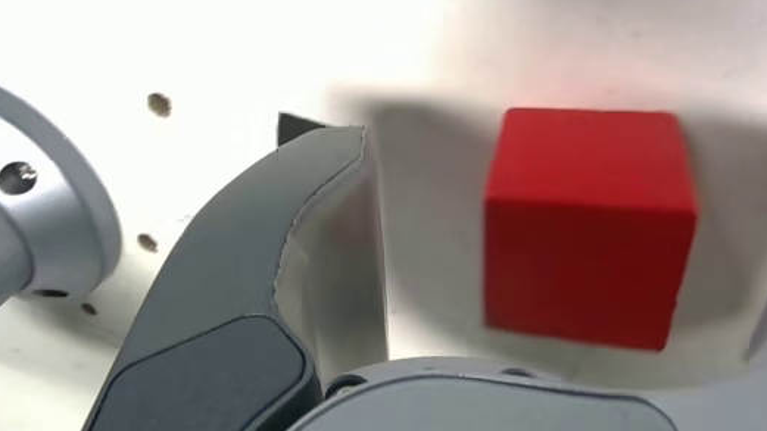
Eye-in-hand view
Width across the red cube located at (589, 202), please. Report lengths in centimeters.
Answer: 3.7 centimeters
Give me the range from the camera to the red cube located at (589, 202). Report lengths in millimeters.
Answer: 106 millimeters
